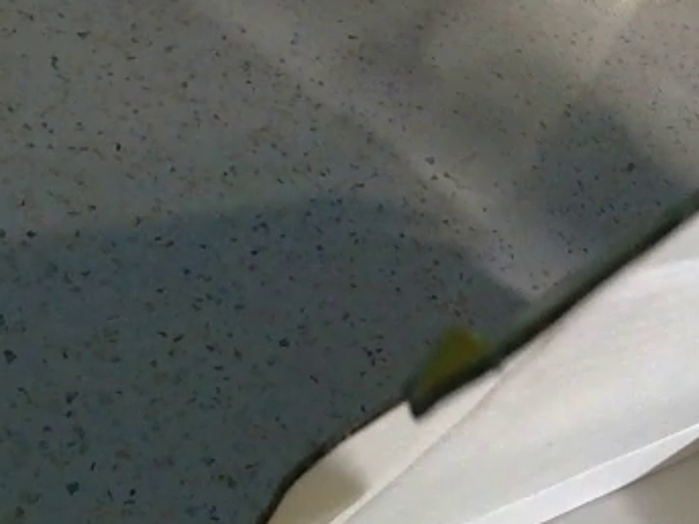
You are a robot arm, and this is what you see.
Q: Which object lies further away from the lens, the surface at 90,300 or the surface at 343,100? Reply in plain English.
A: That would be the surface at 343,100.
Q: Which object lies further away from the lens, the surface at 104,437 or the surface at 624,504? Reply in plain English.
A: That would be the surface at 624,504.
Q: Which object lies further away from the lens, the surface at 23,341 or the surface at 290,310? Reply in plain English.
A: That would be the surface at 290,310.
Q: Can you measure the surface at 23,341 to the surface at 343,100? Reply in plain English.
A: My estimate is 15.8 cm.
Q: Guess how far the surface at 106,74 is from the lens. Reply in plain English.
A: Roughly 28.6 cm.
